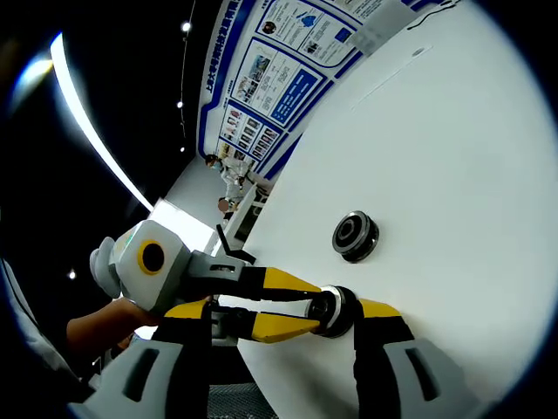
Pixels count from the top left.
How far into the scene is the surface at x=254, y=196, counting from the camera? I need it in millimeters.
2065
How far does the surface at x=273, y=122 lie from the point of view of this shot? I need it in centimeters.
264.7
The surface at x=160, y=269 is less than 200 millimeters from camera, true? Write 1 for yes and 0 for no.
1
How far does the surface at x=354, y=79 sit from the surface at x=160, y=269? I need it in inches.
34.1
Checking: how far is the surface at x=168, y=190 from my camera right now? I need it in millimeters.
3805
